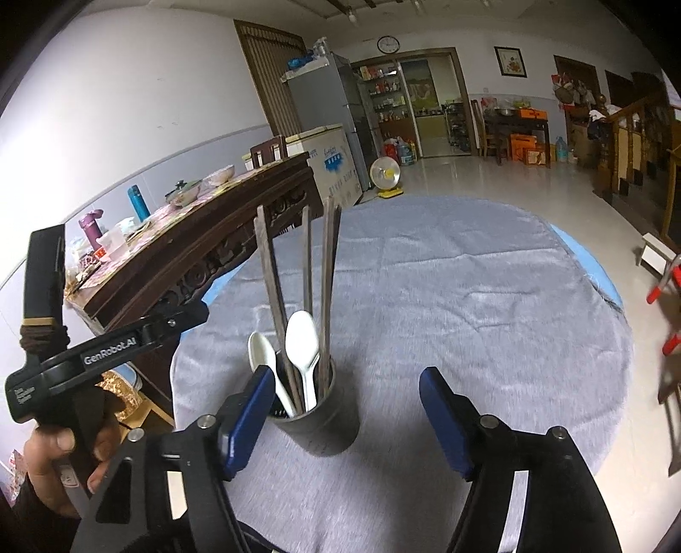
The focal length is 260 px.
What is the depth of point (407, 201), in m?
0.730
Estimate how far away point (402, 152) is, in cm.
354.9
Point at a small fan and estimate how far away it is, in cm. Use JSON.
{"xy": [384, 171], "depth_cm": 247.5}
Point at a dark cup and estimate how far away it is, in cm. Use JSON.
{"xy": [324, 431], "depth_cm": 20.6}
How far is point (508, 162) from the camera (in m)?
2.954
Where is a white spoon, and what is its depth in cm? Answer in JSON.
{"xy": [301, 333], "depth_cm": 21.8}
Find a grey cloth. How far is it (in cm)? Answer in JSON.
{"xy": [471, 289], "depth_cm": 37.6}
